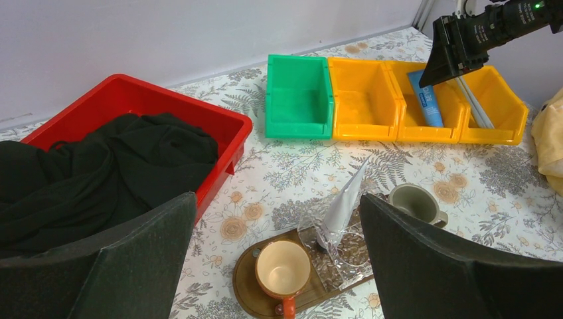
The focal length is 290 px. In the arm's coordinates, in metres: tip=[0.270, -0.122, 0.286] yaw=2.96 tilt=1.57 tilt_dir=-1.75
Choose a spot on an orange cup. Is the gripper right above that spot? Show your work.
Orange cup: pixel (284, 262)
Going straight down, the gripper lands at: (272, 299)
Gap right in the picture: about 0.013 m
Gap up in the picture: about 0.040 m
Picture right, in the arm's axes = (cos(yaw), sin(yaw)) = (cos(2.96), sin(2.96)) = (-0.984, 0.181)
Picture up, in the arm's axes = (-sin(yaw), cos(yaw)) = (-0.181, -0.984)
Move = gap right * picture right + gap up * picture up = 0.013 * (-0.984, 0.181) + 0.040 * (-0.181, -0.984) = (-0.020, -0.037) m
Goal = tip + move = (0.270, -0.122) + (-0.020, -0.037) = (0.250, -0.159) m
Distance to move = sqrt((-0.020)^2 + (-0.037)^2) = 0.042 m
Lined up (within 0.02 m)? 0.042 >= 0.02, so no
